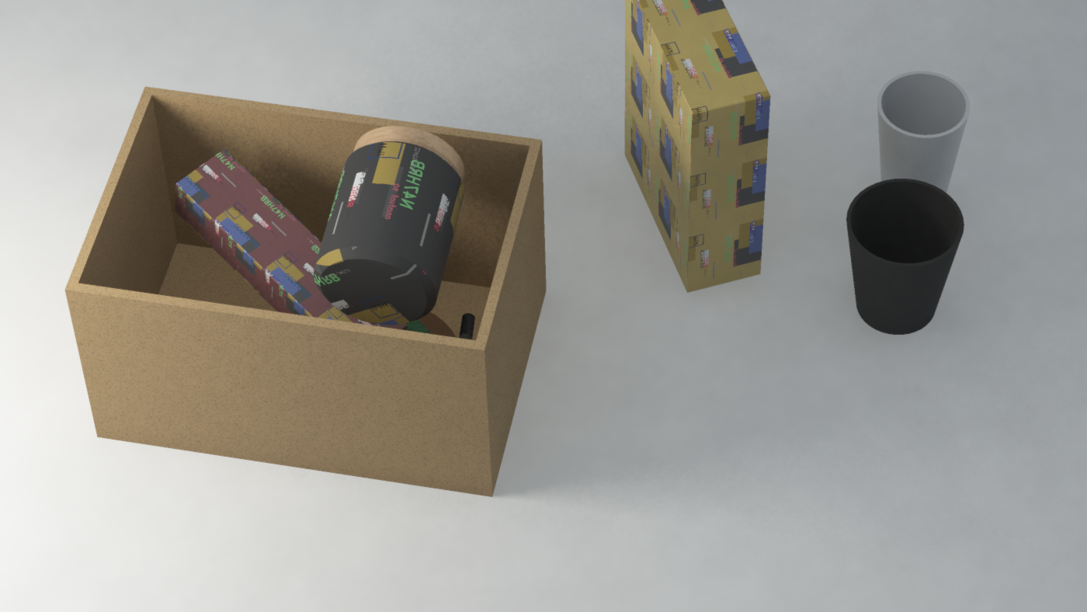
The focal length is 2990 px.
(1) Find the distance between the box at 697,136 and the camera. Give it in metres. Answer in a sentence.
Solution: The depth is 2.16 m.
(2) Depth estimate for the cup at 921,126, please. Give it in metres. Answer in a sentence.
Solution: It's 2.33 m away.
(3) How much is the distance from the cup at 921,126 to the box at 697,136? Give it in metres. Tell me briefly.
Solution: 0.25 m or so.
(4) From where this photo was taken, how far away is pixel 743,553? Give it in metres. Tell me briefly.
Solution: Looks like 2.14 m.
